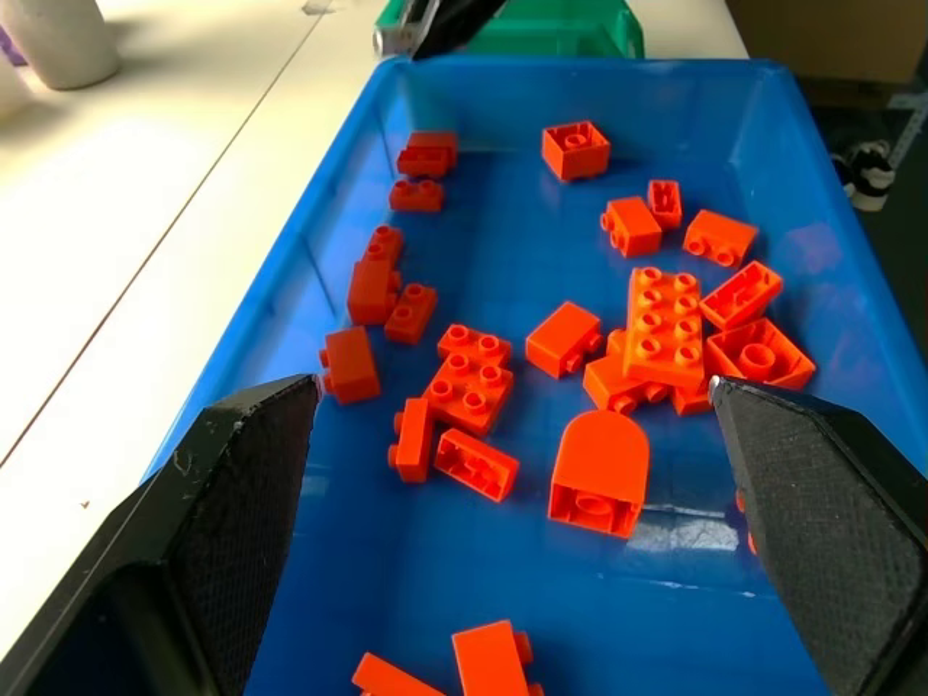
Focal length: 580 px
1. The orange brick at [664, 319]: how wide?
Around 1.2 in.
